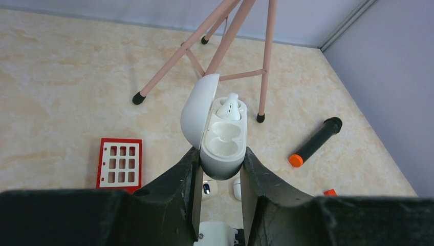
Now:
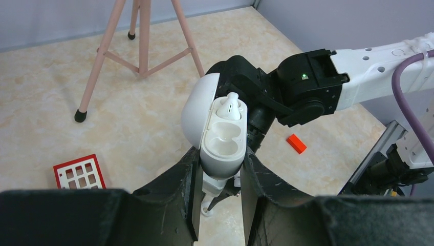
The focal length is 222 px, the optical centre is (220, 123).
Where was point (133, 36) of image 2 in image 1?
[206, 41]
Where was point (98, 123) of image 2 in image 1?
[151, 110]
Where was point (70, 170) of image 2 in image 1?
[115, 148]
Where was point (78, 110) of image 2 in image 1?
[139, 93]
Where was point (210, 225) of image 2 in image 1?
out of view
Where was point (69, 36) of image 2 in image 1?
[150, 24]
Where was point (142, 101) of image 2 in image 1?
hidden
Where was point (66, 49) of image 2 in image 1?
[144, 34]
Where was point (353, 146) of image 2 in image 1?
hidden
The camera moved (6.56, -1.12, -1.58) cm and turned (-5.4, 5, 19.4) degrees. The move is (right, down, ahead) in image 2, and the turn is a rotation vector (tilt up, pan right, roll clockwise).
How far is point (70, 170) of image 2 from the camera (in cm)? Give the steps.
In image 1: (115, 148)
Lens distortion: small
With the camera's turn undone = (115, 148) rotated by (5.4, -5, -19.4) degrees = (104, 166)
Shift in x = 104 - 70 = 34 px
Pixels from centre = 104 - 220 = -116 px
Depth = (focal length × move right - pixels from centre × move ahead) / shift = (222 × 6.56 - (-116) × (-1.58)) / 34 = (1456.32 - 183.28) / 34 = 1273.04 / 34 = 37.4 cm
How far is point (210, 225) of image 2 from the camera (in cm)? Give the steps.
In image 1: out of view, so can't triangulate
Depth ≈ 41.4 cm
